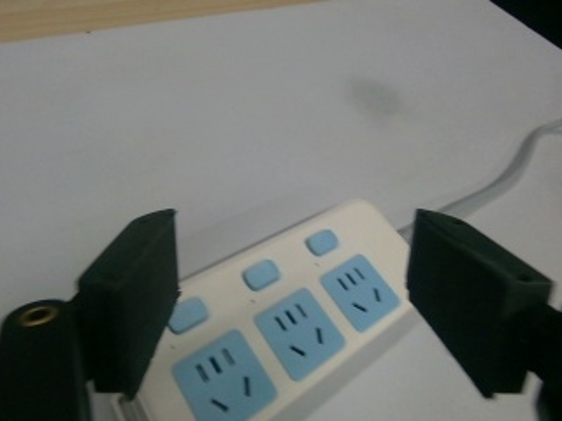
### which one is more distant point x=123, y=127 or the power strip at x=283, y=323
point x=123, y=127

### Which of these two is further from the camera: point x=494, y=79, point x=273, y=258?
point x=494, y=79

### Which one is more in the foreground, point x=399, y=386 or point x=165, y=74?
point x=399, y=386

### Please tell me the depth of point x=443, y=392 as seen from the camera. Answer in millimeters. Digits only.
217

### What's the spatial distance between point x=123, y=127 and point x=165, y=74, in millimeters? Digits only.
69

### Distance of point x=424, y=402 from the lens, in millimeters? Digits only.
210

